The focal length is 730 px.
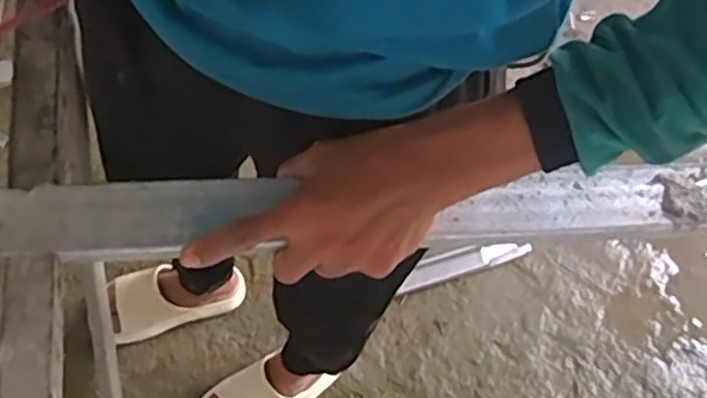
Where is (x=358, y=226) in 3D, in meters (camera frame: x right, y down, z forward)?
(0.002, 0.017, 0.430)

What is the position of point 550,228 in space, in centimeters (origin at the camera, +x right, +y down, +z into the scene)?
(12.8, 2.1, 48.3)

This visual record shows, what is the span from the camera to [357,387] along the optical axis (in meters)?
1.217

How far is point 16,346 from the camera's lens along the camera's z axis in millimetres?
400

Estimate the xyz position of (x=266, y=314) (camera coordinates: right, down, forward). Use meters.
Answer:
(-0.153, 0.203, 1.258)

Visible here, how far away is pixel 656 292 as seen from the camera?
4.551 ft

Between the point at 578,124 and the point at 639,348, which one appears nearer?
the point at 578,124

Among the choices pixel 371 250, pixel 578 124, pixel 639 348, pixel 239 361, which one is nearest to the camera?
pixel 578 124

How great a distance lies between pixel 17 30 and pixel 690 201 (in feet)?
1.542

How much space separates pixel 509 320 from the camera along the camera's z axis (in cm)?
131.1

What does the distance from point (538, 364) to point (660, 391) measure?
0.215 metres

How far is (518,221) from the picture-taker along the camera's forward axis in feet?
1.587

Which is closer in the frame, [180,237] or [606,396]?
[180,237]

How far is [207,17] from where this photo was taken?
16.66 inches

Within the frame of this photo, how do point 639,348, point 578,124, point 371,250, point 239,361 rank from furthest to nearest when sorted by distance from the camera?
point 639,348
point 239,361
point 371,250
point 578,124

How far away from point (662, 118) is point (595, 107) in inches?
1.26

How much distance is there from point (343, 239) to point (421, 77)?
100 millimetres

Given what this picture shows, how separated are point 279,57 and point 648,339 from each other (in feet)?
3.712

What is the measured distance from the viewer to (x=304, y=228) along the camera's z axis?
0.426 meters

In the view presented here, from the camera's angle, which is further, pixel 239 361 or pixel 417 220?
pixel 239 361

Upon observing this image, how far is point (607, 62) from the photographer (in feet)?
1.267

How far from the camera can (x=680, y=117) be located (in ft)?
1.259

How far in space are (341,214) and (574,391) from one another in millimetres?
976
